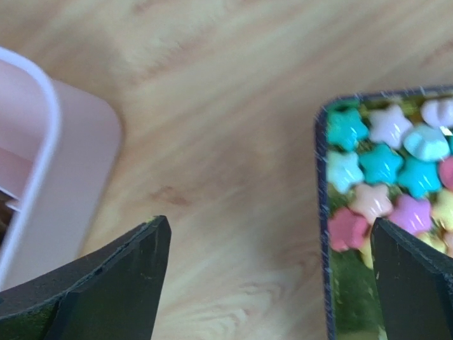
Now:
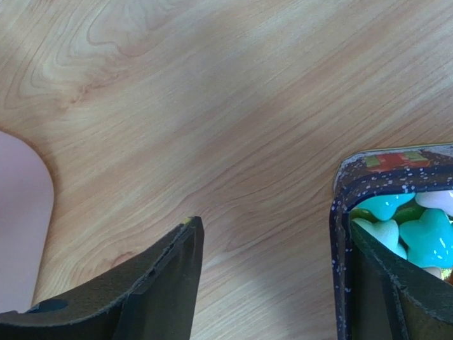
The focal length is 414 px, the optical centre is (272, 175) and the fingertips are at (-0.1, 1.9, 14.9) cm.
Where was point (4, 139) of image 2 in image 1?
[93, 103]
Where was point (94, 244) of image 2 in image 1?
[143, 181]
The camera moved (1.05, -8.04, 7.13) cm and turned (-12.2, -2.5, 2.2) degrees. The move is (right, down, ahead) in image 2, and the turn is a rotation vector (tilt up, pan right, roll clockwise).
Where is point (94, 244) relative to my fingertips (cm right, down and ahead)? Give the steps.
Same point in image 1: (143, 181)
Lens distortion: small
With the camera's turn undone = (143, 181) rotated by (12.2, 2.5, -2.2) degrees = (159, 97)
Parallax in y = 97 − 244 = -147 px
Pixels from centre = 97 − 175 = -78 px
Depth = (focal length × move down − pixels from centre × move ahead) ÷ parallax = (414 × (-8.04) − (-78) × 7.13) ÷ (-147) = (-3328.56 − (-556.14)) ÷ (-147) = -2772.42 ÷ (-147) = 18.9 cm
Right of the camera = (x − centre x) × depth ÷ focal length = (94 − 272) × 18.9 ÷ 414 = -8.1 cm
Down from the camera = (y − centre y) × depth ÷ focal length = (244 − 175) × 18.9 ÷ 414 = 3.1 cm
From the fingertips = (right, down, depth) − fingertips = (-8.1, 3.1, 18.9) − (-0.1, 1.9, 14.9) = (-8.0, 1.2, 4.0) cm
Would the fingertips close on that exact spot? no
